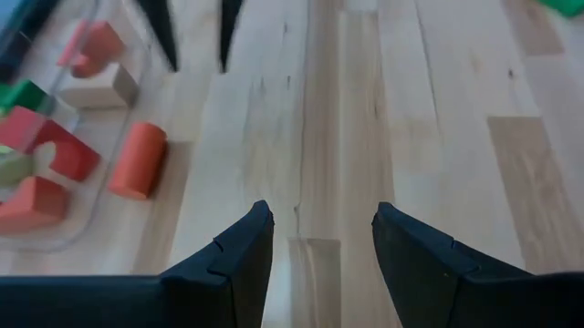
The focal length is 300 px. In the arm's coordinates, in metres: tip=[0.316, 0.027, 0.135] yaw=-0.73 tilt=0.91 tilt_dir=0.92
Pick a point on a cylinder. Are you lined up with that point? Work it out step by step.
Cylinder: at (137, 169)
Spot straight below the gripper: (327, 282)
Error right in the picture ≈ -0.147 m
Error up in the picture ≈ 0.082 m
Picture right, in the arm's axes = (cos(yaw), sin(yaw)) = (cos(-0.73), sin(-0.73)) = (0.745, -0.667)
Picture up, in the arm's axes = (-sin(yaw), cos(yaw)) = (0.667, 0.745)
Move = error right · picture right + error up · picture up = -0.147 · (0.745, -0.667) + 0.082 · (0.667, 0.745) = (-0.055, 0.159) m
Goal = tip + move = (0.316, 0.027) + (-0.055, 0.159) = (0.261, 0.186) m
Distance to move = √((-0.055)² + 0.159²) = 0.168 m
Lined up (within 0.02 m)? 0.168 ≥ 0.02, so no
